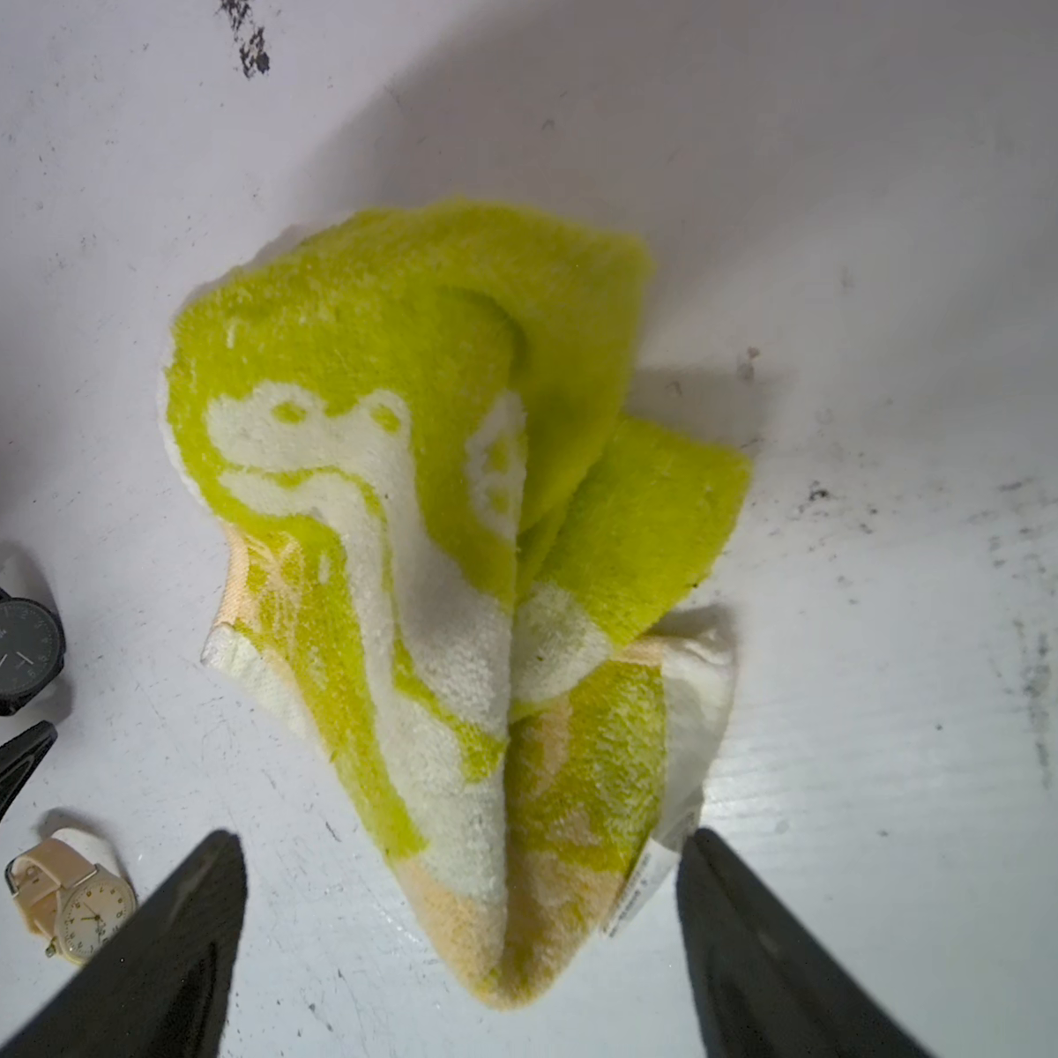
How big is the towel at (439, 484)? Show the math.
Real span ≈ 15.7 cm
Endpoints: (320, 233), (626, 878)
Span in the image = √((626 - 320)² + (878 - 233)²) = 714 px
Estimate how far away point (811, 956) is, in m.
0.068
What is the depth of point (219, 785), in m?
0.248
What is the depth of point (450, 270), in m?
0.100
